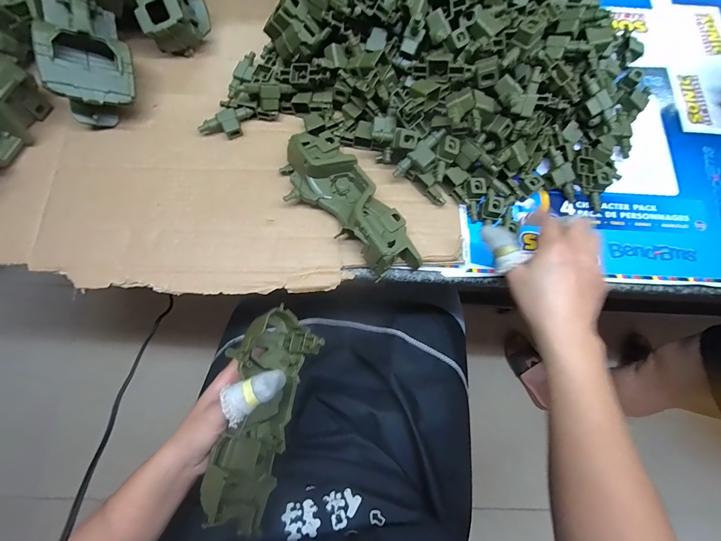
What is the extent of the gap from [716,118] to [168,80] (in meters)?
0.692

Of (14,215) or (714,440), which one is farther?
(714,440)

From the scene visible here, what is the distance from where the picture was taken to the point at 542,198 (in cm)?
37.5

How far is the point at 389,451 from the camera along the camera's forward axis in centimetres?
38.9

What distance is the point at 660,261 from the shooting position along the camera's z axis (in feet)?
1.179

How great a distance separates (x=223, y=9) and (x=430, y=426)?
60.8cm

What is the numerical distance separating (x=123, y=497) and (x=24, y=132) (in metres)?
0.394

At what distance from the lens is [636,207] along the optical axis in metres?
0.376

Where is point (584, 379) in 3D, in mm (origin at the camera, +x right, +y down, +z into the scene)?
(183, 89, 263)

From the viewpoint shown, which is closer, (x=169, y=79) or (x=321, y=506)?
(x=321, y=506)

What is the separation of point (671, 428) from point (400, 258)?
156.8 centimetres

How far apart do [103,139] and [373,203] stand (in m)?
0.324

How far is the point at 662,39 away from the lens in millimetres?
440

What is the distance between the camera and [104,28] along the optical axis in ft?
1.171

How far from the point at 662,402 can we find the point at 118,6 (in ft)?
3.491

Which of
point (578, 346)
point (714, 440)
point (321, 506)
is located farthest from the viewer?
point (714, 440)

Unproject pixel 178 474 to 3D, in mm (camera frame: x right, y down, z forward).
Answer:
(-160, 180, 278)

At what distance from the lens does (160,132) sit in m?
0.369

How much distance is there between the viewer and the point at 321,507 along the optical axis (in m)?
0.302

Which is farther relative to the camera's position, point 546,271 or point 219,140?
point 219,140

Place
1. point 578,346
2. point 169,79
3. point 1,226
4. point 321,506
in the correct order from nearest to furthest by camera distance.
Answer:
point 578,346
point 321,506
point 1,226
point 169,79

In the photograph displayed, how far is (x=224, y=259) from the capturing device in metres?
0.334

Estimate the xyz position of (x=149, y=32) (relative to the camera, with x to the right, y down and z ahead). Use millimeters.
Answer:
(-235, -264, 351)
